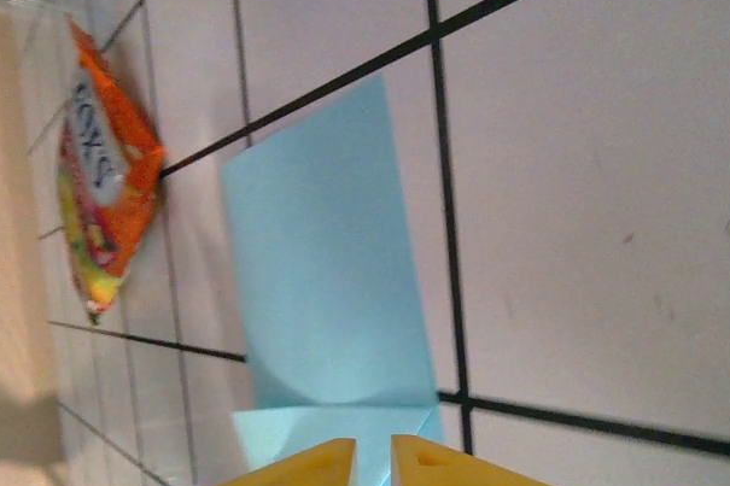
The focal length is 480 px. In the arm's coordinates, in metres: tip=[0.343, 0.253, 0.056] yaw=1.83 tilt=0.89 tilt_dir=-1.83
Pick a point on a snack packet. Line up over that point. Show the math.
Snack packet: at (111, 154)
Going straight down, the gripper lands at: (501, 407)
Offset right in the picture ~ -0.223 m
Offset up in the picture ~ 0.099 m
Picture right, in the arm's axes = (cos(yaw), sin(yaw)) = (cos(1.83), sin(1.83)) = (-0.256, 0.967)
Picture up, in the arm's axes = (-sin(yaw), cos(yaw)) = (-0.967, -0.256)
Move = offset right * picture right + offset up * picture up = -0.223 * (-0.256, 0.967) + 0.099 * (-0.967, -0.256) = (-0.039, -0.241) m
Goal = tip + move = (0.343, 0.253) + (-0.039, -0.241) = (0.304, 0.012) m
Distance to move = sqrt((-0.039)**2 + (-0.241)**2) = 0.244 m
Lined up already (within 0.02 m)? 0.244 >= 0.02, so no
